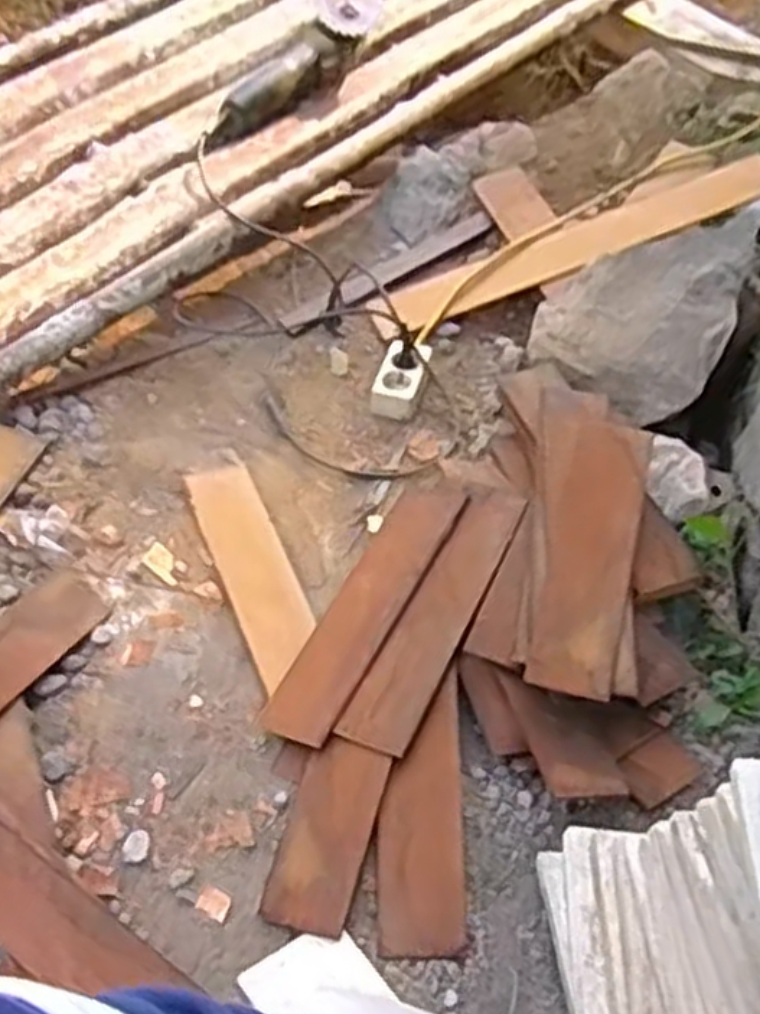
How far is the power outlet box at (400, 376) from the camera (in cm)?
131.2
